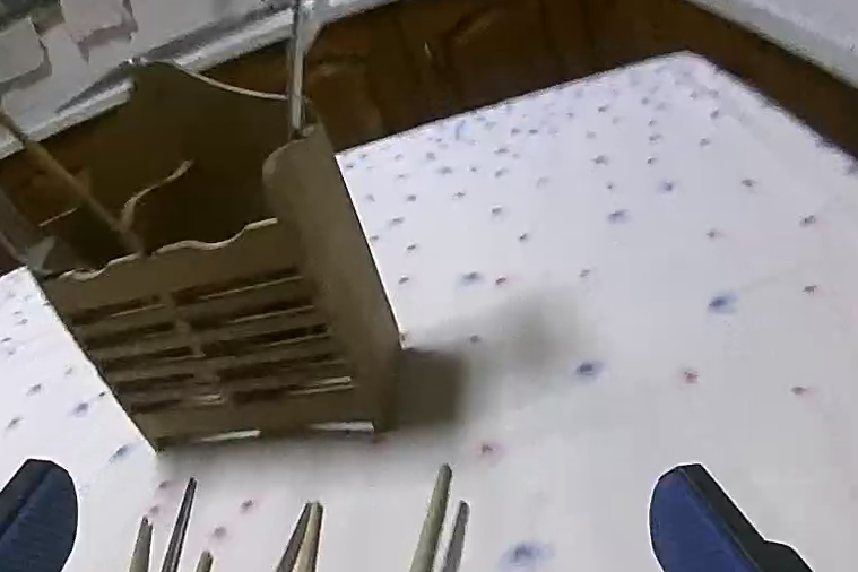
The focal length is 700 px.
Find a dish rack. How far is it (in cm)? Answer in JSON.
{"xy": [227, 303], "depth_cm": 30.1}
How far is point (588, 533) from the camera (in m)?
0.232
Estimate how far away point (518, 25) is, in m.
1.270
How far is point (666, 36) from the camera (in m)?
0.819
